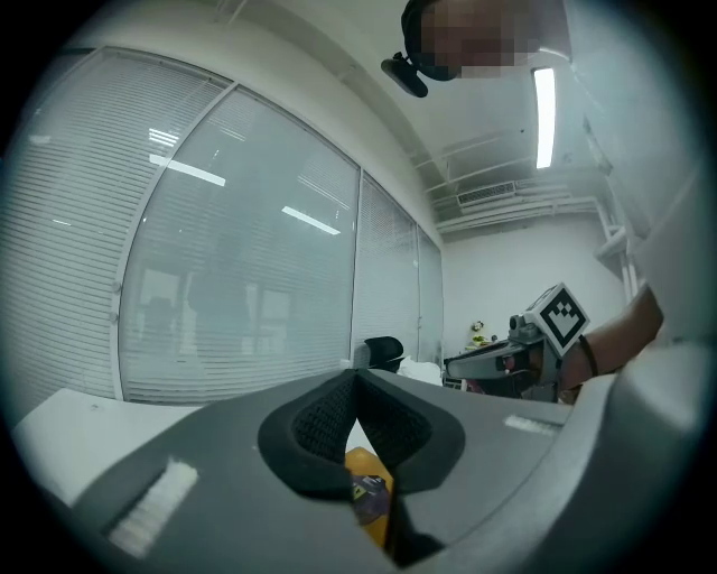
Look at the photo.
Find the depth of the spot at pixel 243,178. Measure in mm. About 583 millimeters from the camera.
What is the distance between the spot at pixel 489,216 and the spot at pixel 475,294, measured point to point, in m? About 1.21 meters.
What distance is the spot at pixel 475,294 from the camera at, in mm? Somewhere near 2356 millimeters.
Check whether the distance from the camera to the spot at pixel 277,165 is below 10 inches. No
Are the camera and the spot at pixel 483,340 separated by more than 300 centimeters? No
